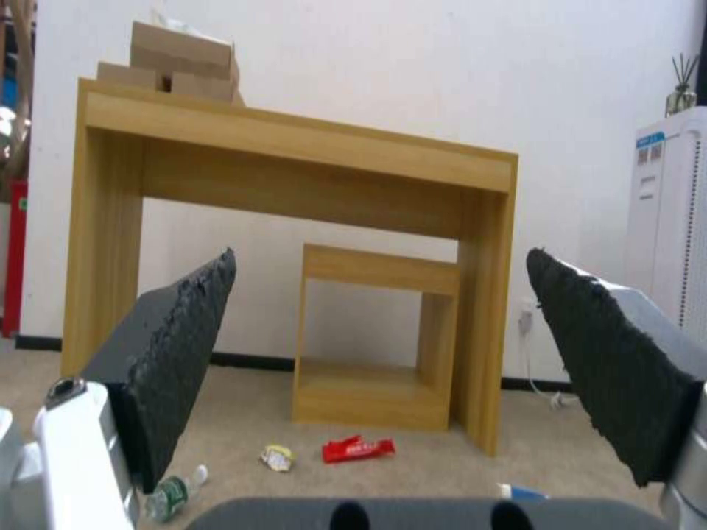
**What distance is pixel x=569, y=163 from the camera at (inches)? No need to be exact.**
It's roughly 75 in from the lens.

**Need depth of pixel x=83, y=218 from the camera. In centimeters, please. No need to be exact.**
It's 102 cm away.

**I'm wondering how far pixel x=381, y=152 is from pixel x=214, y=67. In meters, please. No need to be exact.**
0.56 m or so.

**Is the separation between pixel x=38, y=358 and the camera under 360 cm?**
yes

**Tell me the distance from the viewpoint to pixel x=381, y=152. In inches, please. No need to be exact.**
45 in.

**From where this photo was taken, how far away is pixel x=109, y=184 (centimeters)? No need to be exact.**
Roughly 114 cm from the viewpoint.

